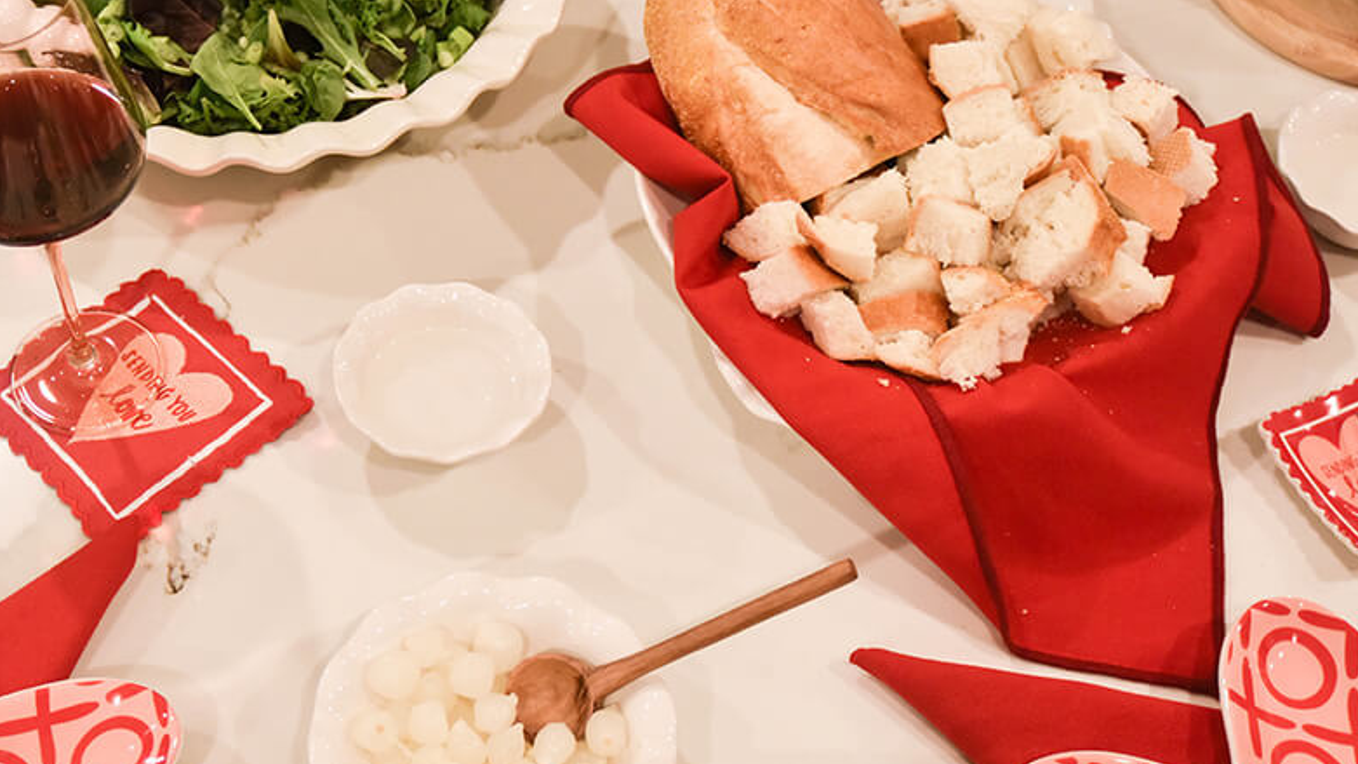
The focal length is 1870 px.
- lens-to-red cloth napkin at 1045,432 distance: 80 cm
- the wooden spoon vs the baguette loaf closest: The wooden spoon
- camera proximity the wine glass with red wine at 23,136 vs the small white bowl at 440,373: The wine glass with red wine
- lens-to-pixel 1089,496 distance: 81 cm
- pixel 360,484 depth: 85 cm
